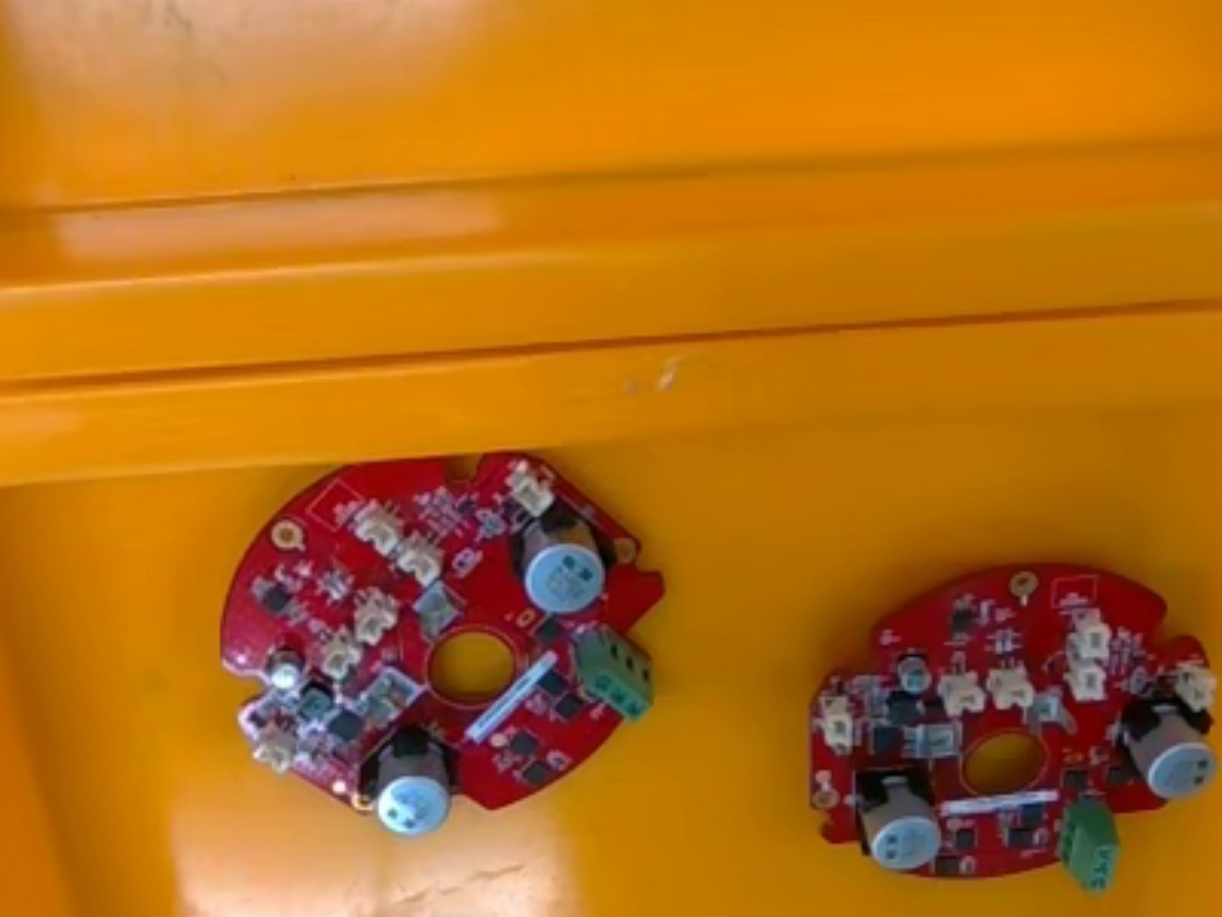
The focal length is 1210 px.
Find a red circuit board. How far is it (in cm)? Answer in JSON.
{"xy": [310, 579], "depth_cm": 24.9}
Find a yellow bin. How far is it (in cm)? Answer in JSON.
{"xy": [835, 105], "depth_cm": 23.5}
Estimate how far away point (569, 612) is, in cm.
24.4
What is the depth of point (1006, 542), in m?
0.269
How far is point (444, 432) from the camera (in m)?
0.188
